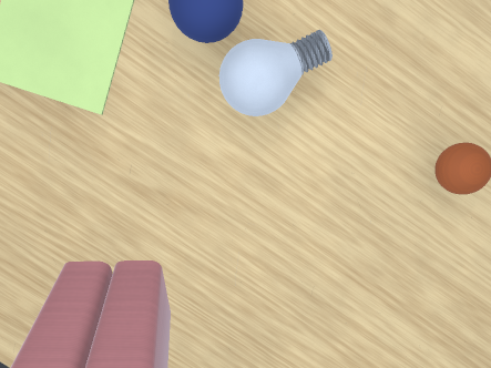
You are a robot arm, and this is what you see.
Input: What forward distance along the approach axis separates the fingertips from the ball at (463, 169)?
Output: 22cm.
Input: Which is the closer one to the gripper tips, the bulb or the tile?
Output: The bulb.
Input: Does the spot at pixel (334, 364) appear on the right-hand side relative to the gripper?
Output: Yes.
Input: Tell me the sideways distance I'd have to cover to line up with the ball at (463, 169).
Output: 20cm right.
Input: Along the line the hand is pointing, how far ahead of the fingertips does the spot at pixel (149, 53) lie?
Output: 30cm.
Input: What's the range from the camera to the spot at pixel (334, 364)?
Output: 39cm.
